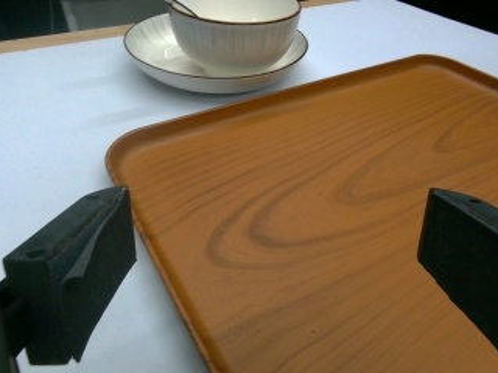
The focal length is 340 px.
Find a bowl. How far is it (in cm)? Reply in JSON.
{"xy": [235, 34], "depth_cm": 25.8}
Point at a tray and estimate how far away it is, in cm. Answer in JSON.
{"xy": [279, 182], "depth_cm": 23.0}
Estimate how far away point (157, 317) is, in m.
0.16
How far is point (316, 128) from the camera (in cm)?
28.0
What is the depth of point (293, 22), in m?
0.28
